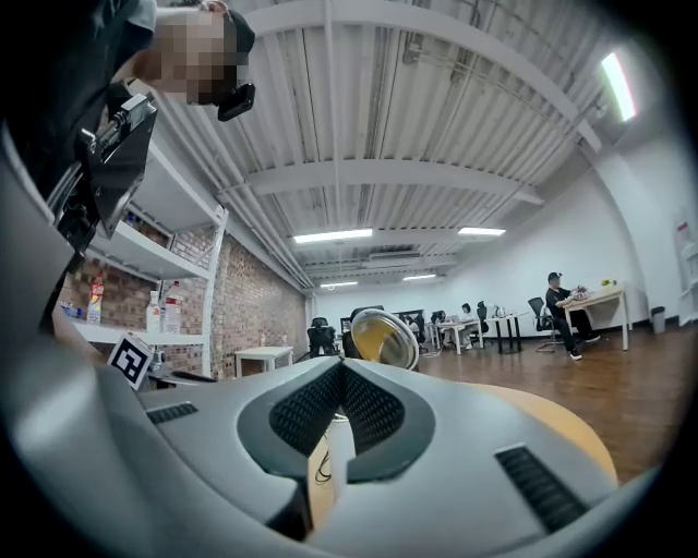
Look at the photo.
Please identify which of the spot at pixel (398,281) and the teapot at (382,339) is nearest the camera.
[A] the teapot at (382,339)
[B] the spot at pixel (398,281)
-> A
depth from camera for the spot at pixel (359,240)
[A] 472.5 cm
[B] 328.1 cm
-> B
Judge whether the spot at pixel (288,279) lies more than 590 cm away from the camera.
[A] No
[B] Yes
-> A
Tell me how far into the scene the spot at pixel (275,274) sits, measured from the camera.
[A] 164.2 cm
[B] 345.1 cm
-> B
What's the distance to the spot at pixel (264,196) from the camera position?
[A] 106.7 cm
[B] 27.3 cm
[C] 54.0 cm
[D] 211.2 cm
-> D
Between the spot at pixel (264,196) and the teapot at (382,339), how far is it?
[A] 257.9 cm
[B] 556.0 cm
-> A
